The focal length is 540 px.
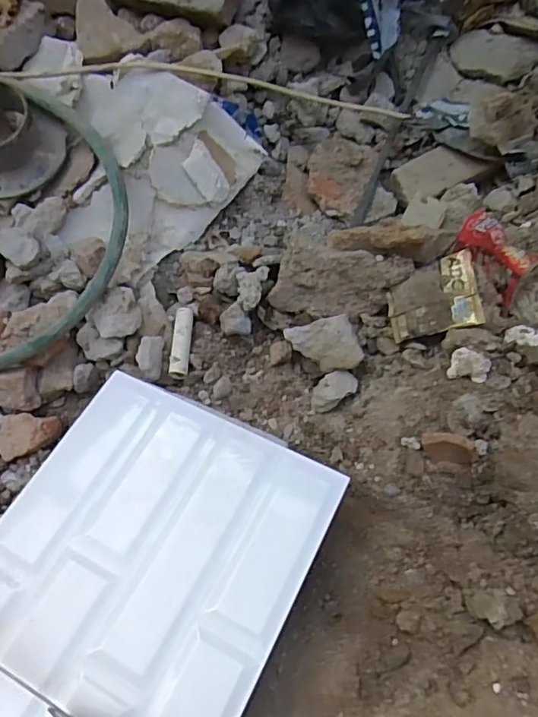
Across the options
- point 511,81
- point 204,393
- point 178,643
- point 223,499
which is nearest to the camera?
point 178,643

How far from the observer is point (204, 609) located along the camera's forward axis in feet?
1.63

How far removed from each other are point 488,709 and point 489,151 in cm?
63.4

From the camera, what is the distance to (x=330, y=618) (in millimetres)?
568

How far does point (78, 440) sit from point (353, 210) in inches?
18.55

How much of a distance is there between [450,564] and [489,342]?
23.8 cm

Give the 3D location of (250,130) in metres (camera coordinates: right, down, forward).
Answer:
(-0.026, -0.315, 0.745)

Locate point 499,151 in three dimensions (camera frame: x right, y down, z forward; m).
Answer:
(0.289, -0.260, 0.677)

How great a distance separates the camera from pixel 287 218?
0.78 m

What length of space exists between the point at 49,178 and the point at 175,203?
0.556 feet

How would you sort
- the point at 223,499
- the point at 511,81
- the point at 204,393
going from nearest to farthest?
the point at 223,499, the point at 204,393, the point at 511,81

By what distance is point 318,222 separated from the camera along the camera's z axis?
0.78 m

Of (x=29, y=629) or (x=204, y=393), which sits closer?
(x=29, y=629)

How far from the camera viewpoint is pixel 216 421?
0.59m

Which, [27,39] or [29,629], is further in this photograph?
[27,39]

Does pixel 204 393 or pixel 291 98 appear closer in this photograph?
pixel 204 393

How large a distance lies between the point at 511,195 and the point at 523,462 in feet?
1.17

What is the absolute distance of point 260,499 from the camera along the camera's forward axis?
1.803ft

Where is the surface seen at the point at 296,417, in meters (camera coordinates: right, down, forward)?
(0.034, 0.073, 0.666)

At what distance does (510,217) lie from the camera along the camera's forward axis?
69.3 cm

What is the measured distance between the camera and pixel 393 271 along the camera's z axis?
63.7cm

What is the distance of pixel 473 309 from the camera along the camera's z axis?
59.1 cm

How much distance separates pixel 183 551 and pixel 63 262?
39.1cm
